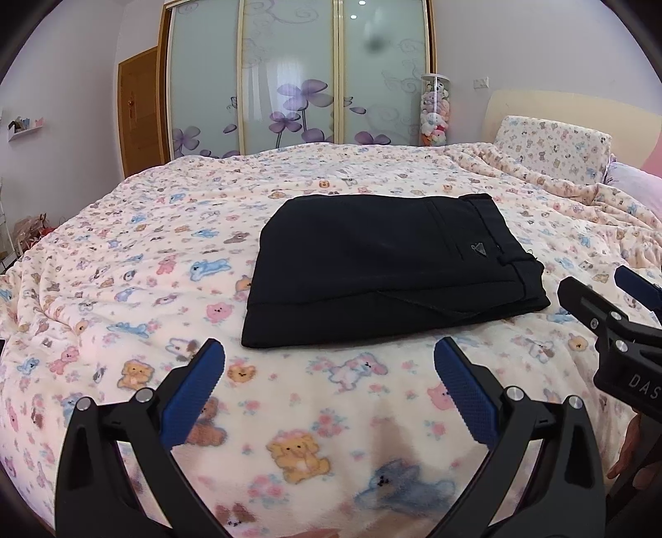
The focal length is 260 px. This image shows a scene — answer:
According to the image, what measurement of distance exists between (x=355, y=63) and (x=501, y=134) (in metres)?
1.441

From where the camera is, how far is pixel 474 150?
0.995m

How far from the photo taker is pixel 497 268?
0.721 ft

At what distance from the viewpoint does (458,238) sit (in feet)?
0.870

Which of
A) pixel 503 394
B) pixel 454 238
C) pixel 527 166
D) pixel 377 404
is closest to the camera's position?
pixel 503 394

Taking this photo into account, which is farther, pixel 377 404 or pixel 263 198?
pixel 263 198

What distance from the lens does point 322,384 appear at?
0.504ft

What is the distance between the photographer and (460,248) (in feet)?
0.826

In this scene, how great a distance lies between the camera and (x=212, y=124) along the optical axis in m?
1.799

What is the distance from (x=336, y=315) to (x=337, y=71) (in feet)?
7.375

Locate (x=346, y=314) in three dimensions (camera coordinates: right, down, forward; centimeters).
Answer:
(1.3, 3.4, 19.4)

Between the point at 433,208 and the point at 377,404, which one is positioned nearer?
the point at 377,404

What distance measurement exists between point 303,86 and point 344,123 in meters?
0.490

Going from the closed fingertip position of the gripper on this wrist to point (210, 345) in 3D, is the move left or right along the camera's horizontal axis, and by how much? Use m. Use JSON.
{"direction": "left", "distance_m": 0.051}

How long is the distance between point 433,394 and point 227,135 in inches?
92.78

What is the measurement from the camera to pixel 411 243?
0.253 metres

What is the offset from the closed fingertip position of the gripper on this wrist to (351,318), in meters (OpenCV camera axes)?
(0.016, 0.002, 0.062)

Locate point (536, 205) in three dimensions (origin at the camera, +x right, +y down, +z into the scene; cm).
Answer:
(53.8, -17.1, 48.7)

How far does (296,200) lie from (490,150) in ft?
3.574

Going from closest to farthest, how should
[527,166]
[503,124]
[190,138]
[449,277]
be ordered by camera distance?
1. [449,277]
2. [527,166]
3. [503,124]
4. [190,138]

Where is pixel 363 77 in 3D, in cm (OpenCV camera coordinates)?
(28.2, -164.7, 170.1)

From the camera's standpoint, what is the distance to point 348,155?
3.363ft

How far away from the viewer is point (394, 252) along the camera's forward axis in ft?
0.779

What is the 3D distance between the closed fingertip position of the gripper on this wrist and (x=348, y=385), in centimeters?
4.6

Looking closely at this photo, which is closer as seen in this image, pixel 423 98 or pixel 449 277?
pixel 449 277

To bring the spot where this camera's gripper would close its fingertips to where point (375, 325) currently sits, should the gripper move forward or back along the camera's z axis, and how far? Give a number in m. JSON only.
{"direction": "forward", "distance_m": 0.060}

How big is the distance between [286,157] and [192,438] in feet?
3.617
